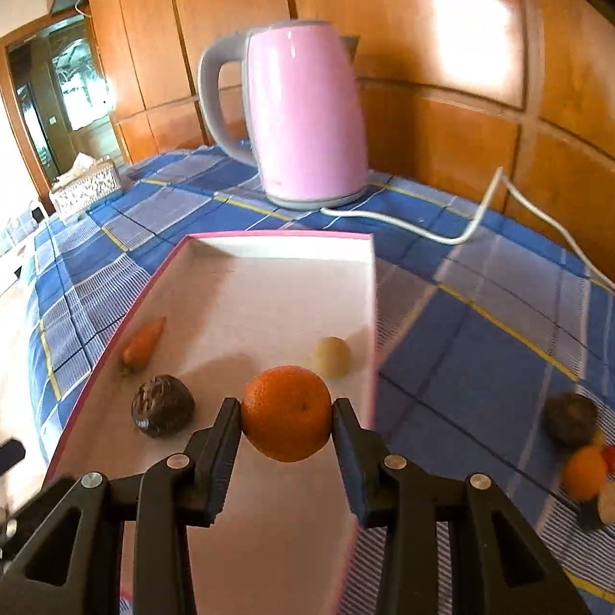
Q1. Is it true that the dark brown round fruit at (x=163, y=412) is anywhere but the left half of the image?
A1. No

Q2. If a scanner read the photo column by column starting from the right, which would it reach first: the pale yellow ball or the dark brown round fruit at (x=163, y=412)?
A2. The pale yellow ball

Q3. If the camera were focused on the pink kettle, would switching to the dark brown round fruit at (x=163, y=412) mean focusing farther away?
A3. No

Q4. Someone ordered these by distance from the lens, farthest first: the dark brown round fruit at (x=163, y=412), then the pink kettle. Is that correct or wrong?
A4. Wrong

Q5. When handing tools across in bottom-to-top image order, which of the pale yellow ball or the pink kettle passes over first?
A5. The pale yellow ball

